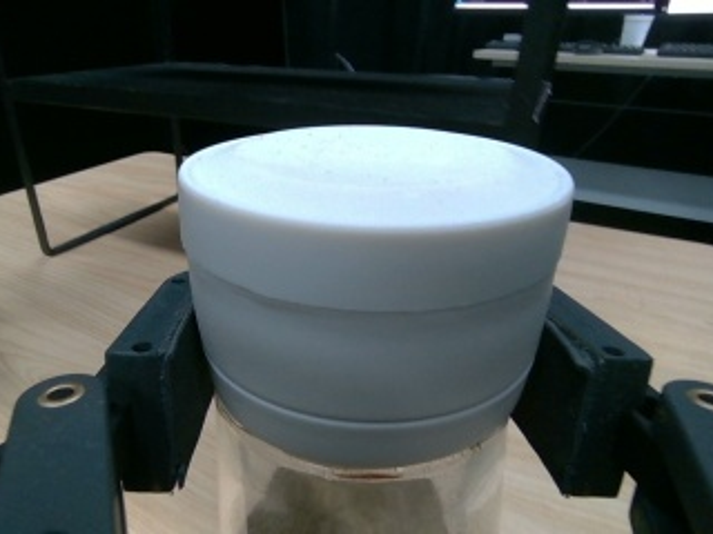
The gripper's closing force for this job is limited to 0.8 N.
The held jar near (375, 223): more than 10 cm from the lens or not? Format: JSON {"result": false}
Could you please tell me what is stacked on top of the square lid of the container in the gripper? The lid is actually round, and nothing is stacked on top of it.
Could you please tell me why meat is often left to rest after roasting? Resting lets the juices redistribute, so the meat stays moister when it is sliced.
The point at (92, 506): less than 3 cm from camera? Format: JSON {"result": false}
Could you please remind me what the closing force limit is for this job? The closing force limit is 0.8 N.
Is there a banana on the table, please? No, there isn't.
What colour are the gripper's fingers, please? The gripper's fingers are black.
